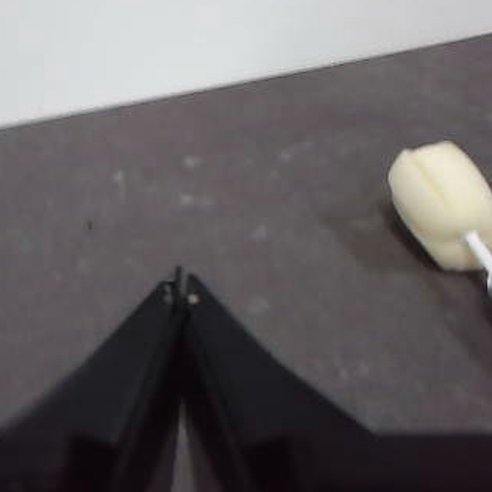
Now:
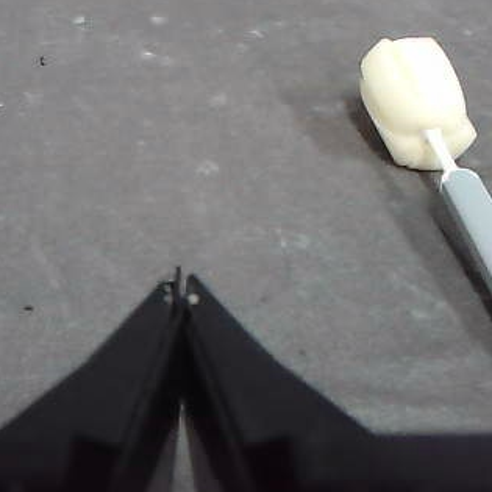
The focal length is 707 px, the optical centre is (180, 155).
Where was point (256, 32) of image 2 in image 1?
[286, 156]
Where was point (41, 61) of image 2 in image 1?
[89, 225]
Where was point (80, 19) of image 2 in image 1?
[119, 176]
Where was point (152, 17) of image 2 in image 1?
[186, 161]
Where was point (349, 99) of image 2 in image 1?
[386, 209]
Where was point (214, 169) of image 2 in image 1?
[265, 306]
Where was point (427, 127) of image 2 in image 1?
[463, 230]
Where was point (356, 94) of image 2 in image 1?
[391, 205]
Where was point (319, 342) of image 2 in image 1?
hidden
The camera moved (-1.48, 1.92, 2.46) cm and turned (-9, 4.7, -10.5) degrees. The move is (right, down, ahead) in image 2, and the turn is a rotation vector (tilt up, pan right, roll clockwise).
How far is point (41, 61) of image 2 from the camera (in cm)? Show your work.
In image 1: (89, 225)
Lens distortion: small
With the camera's turn undone = (89, 225) rotated by (9, -4.7, 10.5) degrees = (28, 91)
Shift in y = 91 - 61 = 30 px
Pixels from centre = 91 - 155 = -64 px
Depth = (focal length · move down - pixels from centre · move ahead) / shift = (707 · 1.92 - (-64) · 2.46) / 30 = (1357.44 - (-157.44)) / 30 = 1514.88 / 30 = 50.5 cm
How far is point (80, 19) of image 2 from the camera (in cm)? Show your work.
In image 1: (119, 176)
Lens distortion: small
With the camera's turn undone = (119, 176) rotated by (9, -4.7, 10.5) degrees = (67, 47)
Shift in y = 47 - 19 = 28 px
Pixels from centre = 47 - 155 = -108 px
Depth = (focal length · move down - pixels from centre · move ahead) / shift = (707 · 1.92 - (-108) · 2.46) / 28 = (1357.44 - (-265.68)) / 28 = 1623.12 / 28 = 58.0 cm
